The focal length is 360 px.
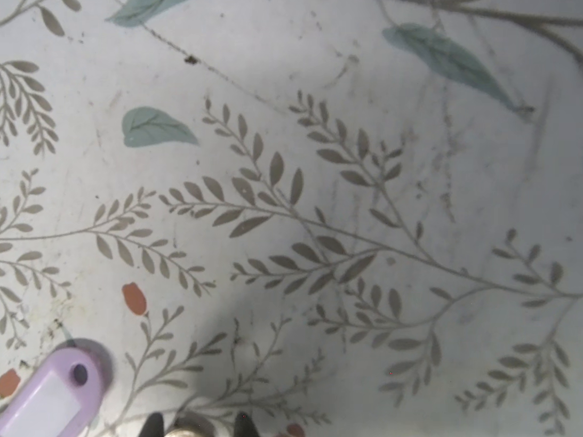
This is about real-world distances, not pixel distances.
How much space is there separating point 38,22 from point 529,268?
15.5 centimetres

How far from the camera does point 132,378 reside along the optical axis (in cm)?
10.1

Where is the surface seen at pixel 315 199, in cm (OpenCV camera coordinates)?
(0.6, -0.5, 10.8)

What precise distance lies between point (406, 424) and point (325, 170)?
0.072m

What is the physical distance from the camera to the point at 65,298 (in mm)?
97

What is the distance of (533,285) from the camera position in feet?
0.382

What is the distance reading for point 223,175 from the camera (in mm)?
104

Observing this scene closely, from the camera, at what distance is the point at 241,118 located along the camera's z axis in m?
0.104

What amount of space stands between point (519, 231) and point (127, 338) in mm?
114

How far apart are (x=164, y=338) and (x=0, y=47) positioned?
0.320 ft

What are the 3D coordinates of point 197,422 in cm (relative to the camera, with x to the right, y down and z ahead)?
(-2.9, 5.8, 10.4)

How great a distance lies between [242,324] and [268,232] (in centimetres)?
2.7

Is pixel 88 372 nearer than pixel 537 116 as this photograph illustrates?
Yes

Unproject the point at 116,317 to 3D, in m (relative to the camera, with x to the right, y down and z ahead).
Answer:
(-0.053, 0.028, 0.100)

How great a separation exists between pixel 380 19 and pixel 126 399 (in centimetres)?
12.7

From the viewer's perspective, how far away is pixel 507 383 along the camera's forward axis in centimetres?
11.6

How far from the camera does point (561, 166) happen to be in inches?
4.59

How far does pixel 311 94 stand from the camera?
107mm

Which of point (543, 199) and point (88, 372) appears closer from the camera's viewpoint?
point (88, 372)

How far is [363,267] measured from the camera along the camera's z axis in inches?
4.33
